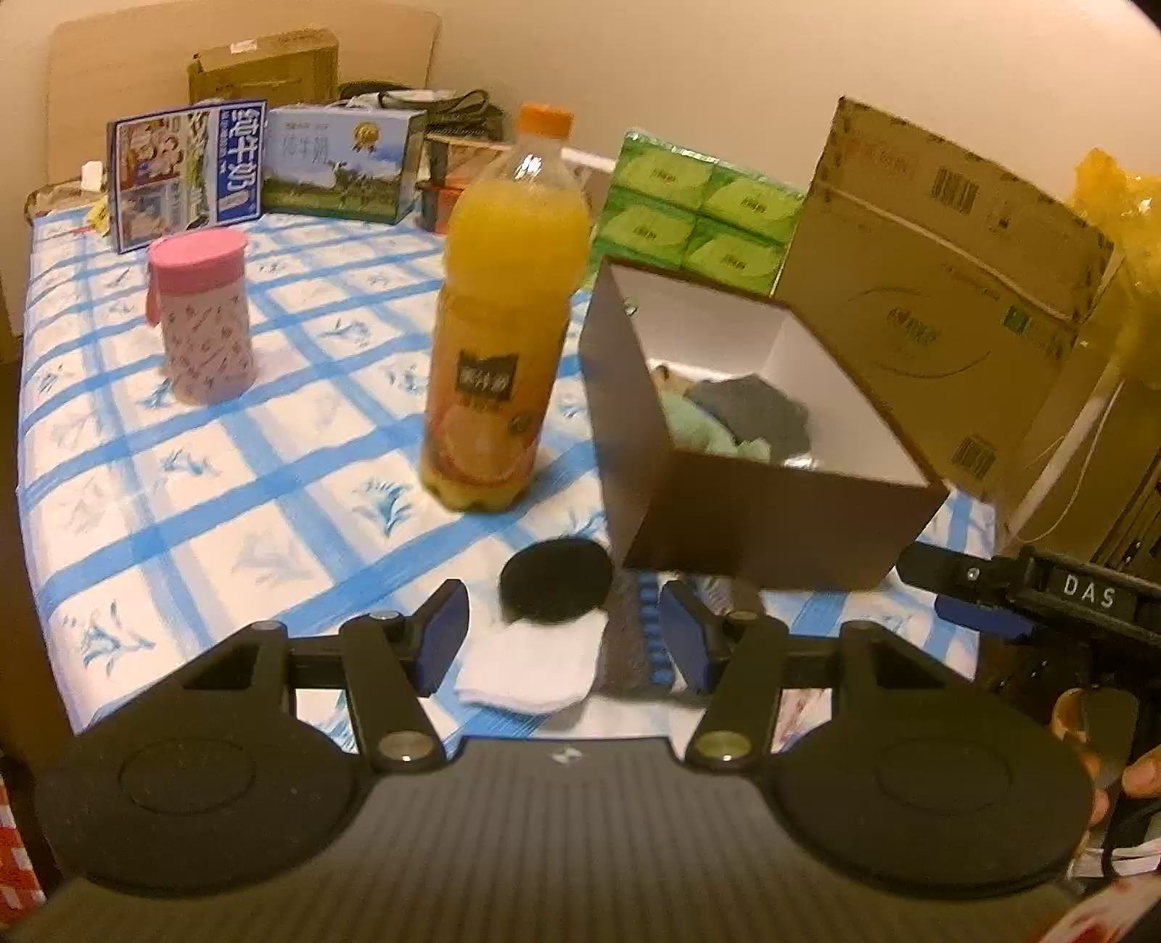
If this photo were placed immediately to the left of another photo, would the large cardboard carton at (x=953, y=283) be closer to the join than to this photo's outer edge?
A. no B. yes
B
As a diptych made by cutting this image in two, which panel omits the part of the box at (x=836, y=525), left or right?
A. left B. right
A
